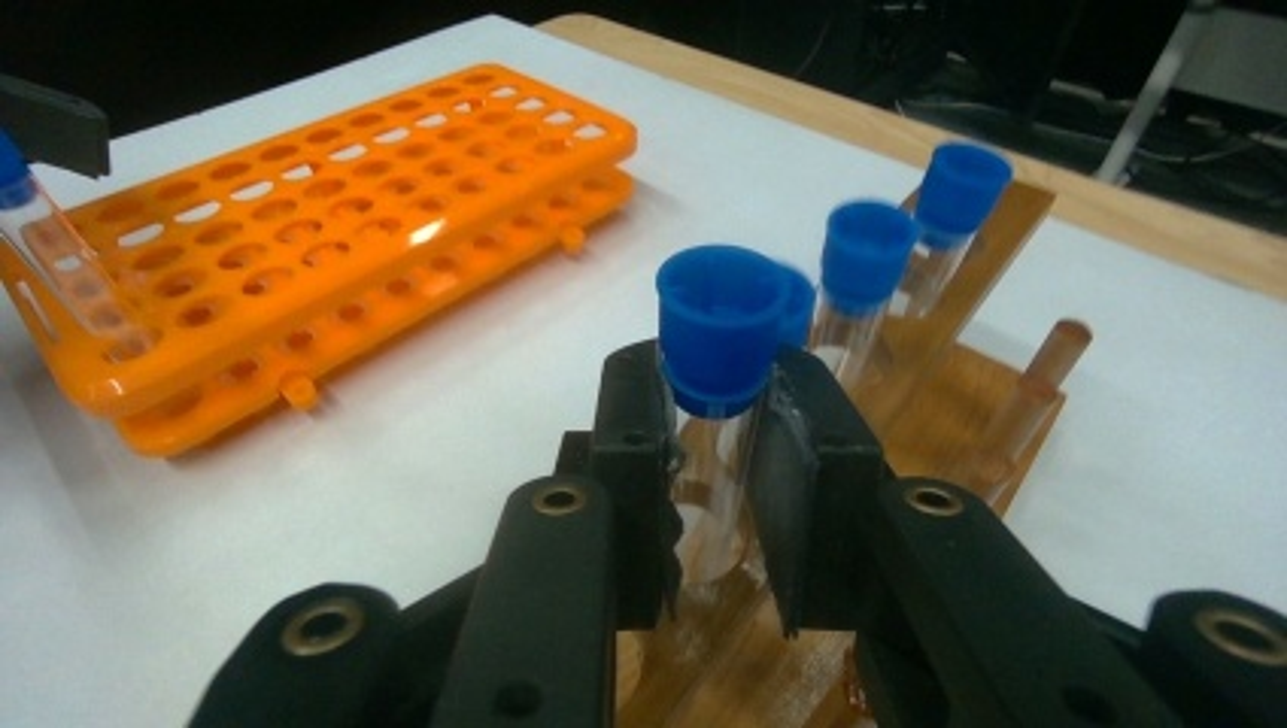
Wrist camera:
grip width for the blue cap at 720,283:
1.3 centimetres
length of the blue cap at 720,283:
2.1 centimetres
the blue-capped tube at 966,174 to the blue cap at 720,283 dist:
8.4 centimetres
